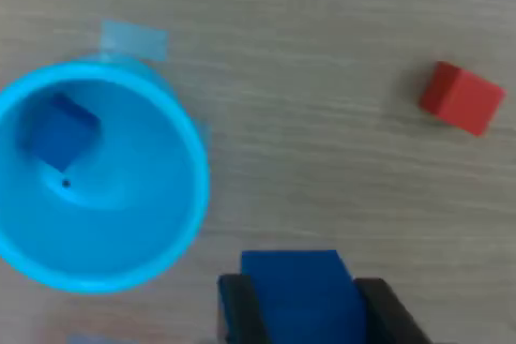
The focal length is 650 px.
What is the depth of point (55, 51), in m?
0.332
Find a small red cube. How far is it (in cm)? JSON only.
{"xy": [465, 100], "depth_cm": 30.8}
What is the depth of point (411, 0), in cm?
32.4
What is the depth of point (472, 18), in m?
0.325
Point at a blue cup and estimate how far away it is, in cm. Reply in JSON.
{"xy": [101, 225], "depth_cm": 32.5}
